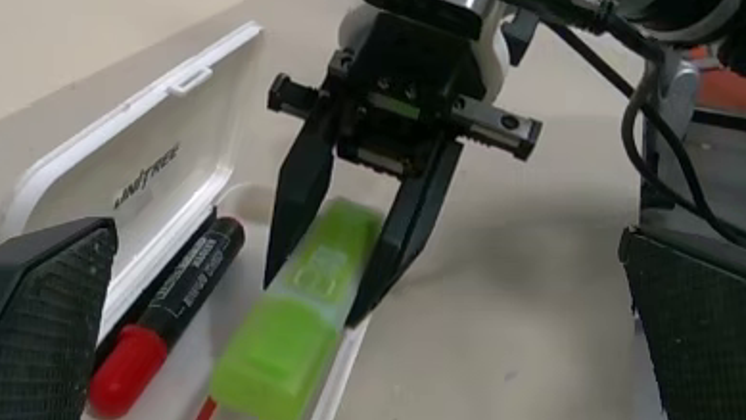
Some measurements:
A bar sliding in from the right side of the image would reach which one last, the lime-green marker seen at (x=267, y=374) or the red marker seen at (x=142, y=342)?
the red marker
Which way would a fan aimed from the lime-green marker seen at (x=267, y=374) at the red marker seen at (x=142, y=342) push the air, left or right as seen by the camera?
left
